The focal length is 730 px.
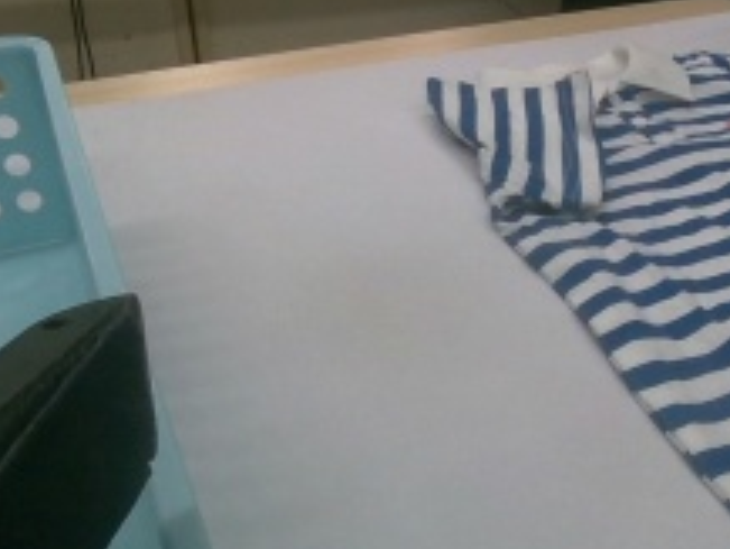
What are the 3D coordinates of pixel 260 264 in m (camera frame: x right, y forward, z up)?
(-0.042, 0.304, 0.004)

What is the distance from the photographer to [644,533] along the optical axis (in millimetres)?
198

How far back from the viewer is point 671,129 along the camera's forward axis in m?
0.397

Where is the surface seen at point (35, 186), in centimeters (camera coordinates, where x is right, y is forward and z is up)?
(-12.9, 29.5, 3.4)

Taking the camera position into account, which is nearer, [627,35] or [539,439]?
[539,439]

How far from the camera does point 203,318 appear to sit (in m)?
0.276

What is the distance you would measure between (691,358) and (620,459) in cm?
5.8

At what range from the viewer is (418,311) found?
10.93 inches

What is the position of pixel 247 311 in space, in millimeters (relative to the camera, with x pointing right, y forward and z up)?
(-44, 279, -14)

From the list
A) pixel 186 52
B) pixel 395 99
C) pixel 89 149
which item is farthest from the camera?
pixel 186 52

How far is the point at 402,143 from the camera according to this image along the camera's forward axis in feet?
1.292

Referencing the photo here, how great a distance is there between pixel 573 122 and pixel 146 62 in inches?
49.51

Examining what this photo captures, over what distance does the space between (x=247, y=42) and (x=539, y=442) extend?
145.6 cm

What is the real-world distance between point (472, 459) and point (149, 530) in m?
0.094

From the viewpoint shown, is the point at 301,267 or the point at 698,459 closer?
the point at 698,459

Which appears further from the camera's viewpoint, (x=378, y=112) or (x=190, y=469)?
(x=378, y=112)

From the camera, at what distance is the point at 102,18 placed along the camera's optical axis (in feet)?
4.537

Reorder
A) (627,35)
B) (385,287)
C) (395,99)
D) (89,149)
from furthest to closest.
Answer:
(627,35) > (395,99) > (89,149) > (385,287)

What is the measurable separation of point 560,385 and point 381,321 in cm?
6.9

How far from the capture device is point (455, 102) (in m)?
0.394

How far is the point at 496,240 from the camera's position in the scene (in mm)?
317

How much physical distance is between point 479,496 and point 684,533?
0.058 metres

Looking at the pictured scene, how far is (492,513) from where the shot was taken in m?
0.205
